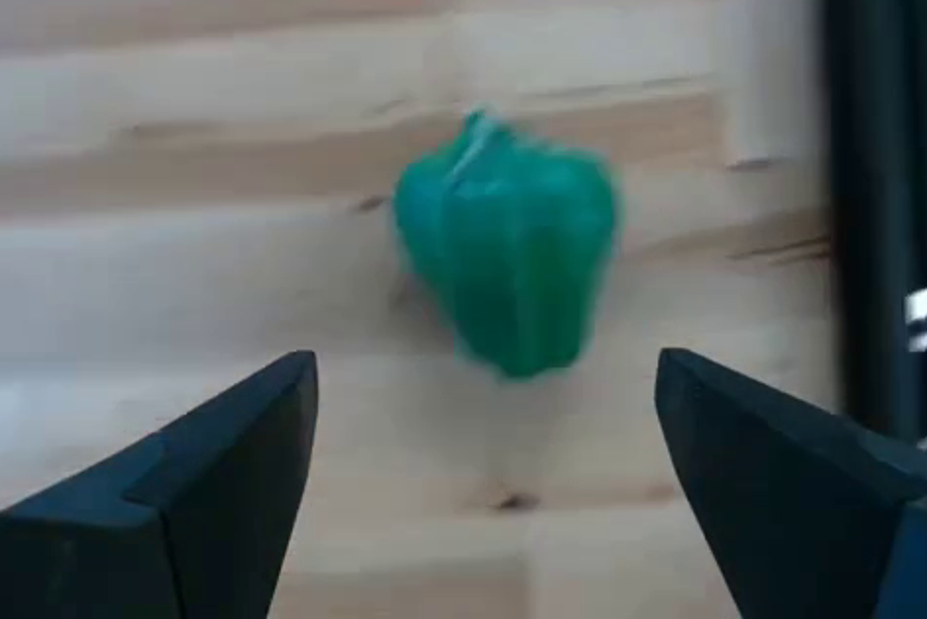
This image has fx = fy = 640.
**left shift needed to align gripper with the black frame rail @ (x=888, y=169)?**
No

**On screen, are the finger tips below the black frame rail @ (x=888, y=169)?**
Yes

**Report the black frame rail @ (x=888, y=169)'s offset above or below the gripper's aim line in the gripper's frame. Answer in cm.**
2.4 up

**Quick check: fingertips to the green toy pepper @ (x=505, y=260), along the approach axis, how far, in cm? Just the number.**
3.2

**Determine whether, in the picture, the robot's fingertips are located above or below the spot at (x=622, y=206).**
Below

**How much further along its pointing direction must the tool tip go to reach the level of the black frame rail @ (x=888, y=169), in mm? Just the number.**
58

